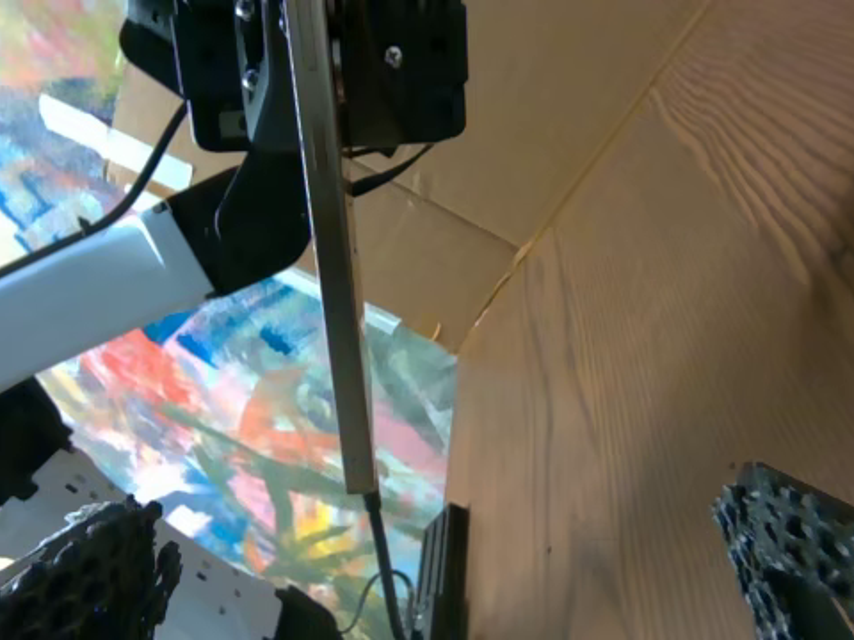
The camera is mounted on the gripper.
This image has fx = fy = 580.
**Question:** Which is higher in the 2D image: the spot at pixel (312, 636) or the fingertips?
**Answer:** The fingertips

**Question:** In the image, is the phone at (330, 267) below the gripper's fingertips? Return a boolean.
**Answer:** False

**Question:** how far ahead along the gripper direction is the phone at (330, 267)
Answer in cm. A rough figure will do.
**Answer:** 6

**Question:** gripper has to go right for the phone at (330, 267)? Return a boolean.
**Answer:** False

